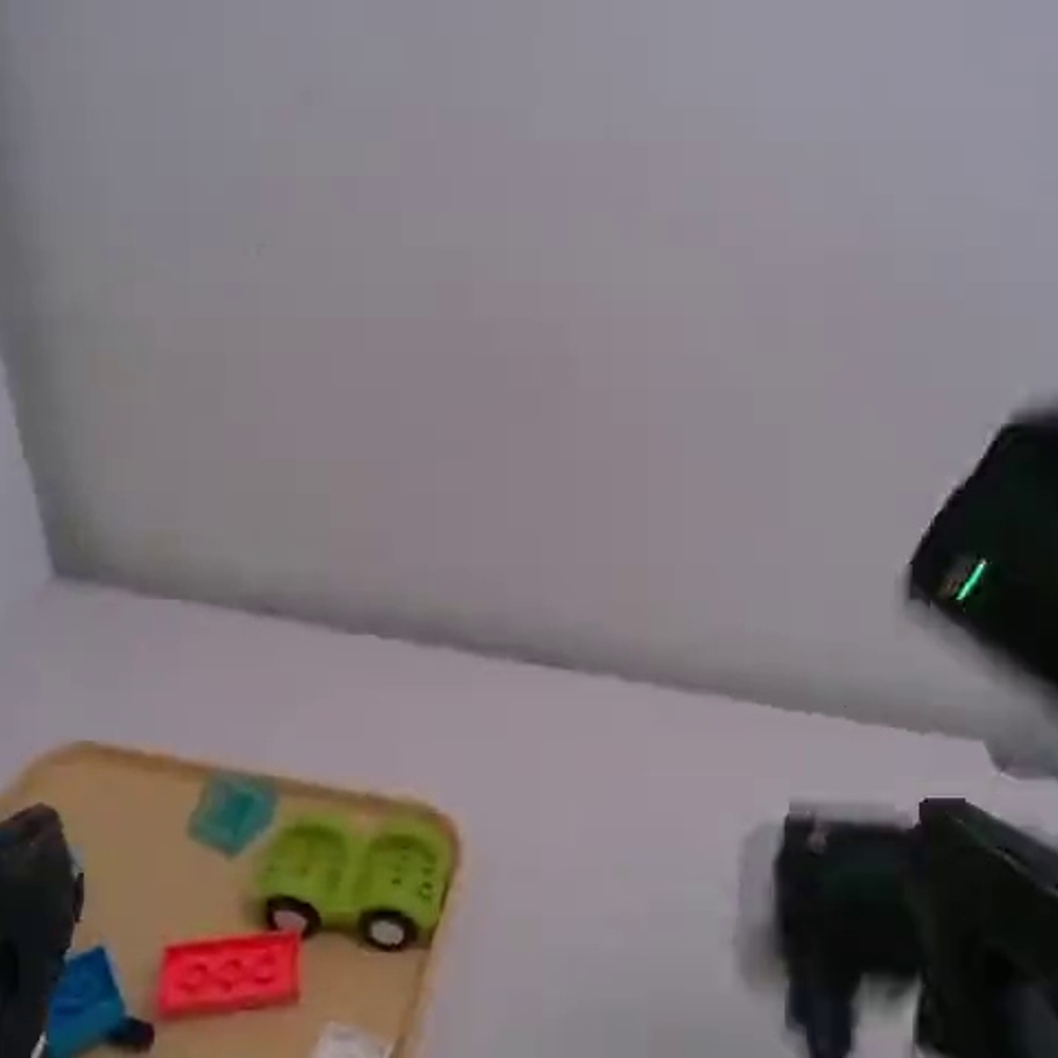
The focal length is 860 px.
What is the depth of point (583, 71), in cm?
47.6
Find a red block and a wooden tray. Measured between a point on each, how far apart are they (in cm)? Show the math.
Red block: pixel (230, 975), depth ~ 40.0 cm
Wooden tray: pixel (131, 814), depth ~ 49.2 cm
Offset in the image plane ~ 9.6 cm
Depth offset = 49.2 - 40.0 = 9.2 cm
Total distance = sqrt(offset in the image plane**2 + depth offset**2) = sqrt(9.6**2 + 9.2**2) = 13.3 cm
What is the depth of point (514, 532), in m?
0.62
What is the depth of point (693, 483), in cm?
57.5
